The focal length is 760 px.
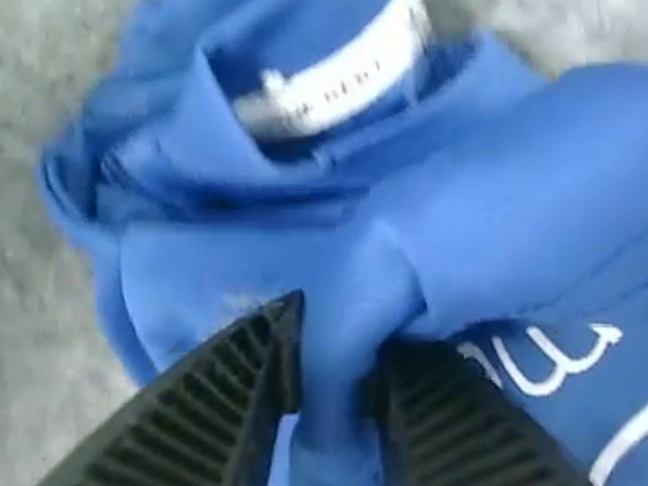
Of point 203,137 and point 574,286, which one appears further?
point 203,137

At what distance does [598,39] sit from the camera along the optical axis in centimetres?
16.8

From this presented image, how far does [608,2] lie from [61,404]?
0.160m

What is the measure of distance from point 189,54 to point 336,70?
1.37 inches

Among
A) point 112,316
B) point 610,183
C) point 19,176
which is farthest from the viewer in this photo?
point 19,176

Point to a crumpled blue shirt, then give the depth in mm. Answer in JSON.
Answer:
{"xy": [539, 208], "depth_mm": 99}

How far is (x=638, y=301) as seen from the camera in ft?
0.374

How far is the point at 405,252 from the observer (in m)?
0.107

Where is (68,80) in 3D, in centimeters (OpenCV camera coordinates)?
(-5.7, -3.6, 17.3)

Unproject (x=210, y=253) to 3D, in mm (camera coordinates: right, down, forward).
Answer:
(-20, 2, 140)

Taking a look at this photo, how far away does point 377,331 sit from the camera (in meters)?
0.113

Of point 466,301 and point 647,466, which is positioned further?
point 647,466

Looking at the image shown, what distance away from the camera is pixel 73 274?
185 millimetres

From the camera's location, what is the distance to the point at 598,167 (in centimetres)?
9.6

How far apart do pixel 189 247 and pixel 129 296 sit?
1.5 centimetres

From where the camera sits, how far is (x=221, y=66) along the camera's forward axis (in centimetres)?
12.9

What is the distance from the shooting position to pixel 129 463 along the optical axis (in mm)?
92
